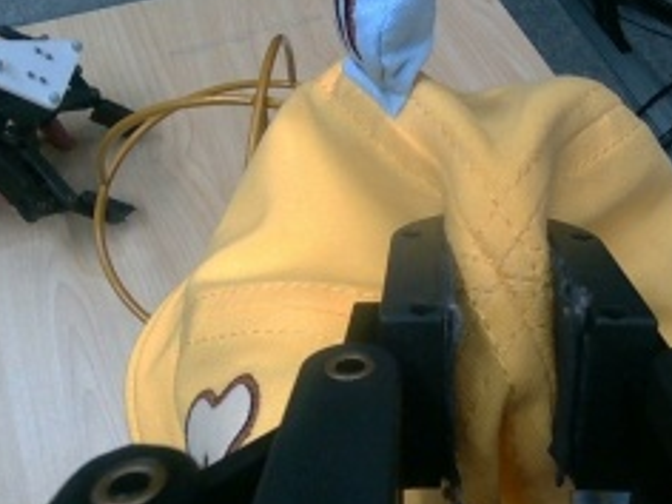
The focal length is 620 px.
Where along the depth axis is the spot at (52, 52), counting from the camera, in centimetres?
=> about 43.5 centimetres
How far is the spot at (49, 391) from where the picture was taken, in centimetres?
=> about 45.4 centimetres
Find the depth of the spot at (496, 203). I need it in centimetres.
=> about 10.3 centimetres
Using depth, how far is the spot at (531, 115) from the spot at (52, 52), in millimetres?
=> about 395 millimetres
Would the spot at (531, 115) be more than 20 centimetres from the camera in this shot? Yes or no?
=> no
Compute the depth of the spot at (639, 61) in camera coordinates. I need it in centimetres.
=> about 143.0 centimetres
